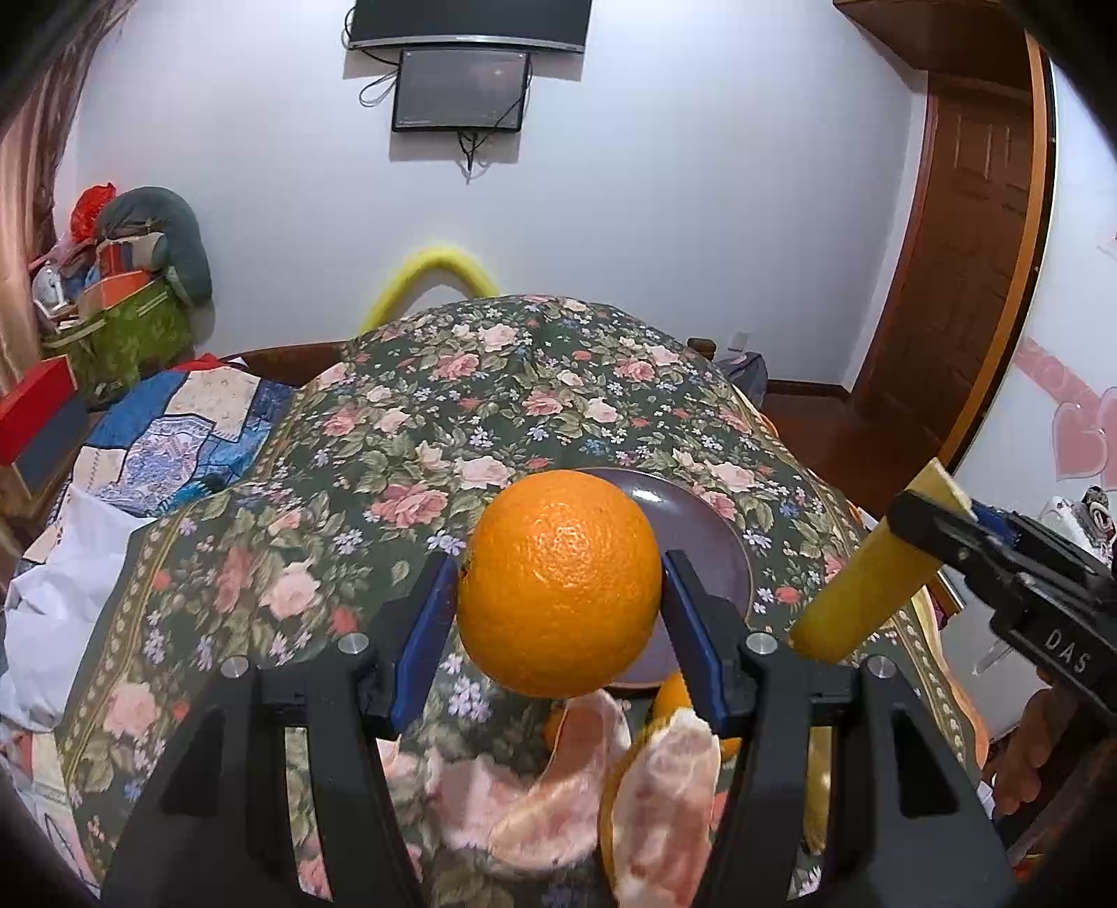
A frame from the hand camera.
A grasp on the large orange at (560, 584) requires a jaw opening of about 1.9 in.
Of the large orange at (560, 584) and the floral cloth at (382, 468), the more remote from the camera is the floral cloth.
